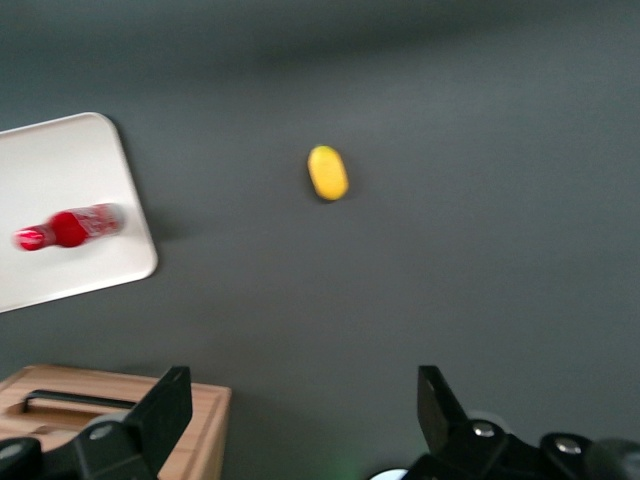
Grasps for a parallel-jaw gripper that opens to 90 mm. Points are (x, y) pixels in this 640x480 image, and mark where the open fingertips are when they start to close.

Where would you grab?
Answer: [[39, 262], [52, 211]]

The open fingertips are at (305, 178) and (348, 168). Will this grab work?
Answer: Yes

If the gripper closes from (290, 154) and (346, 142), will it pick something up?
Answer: No

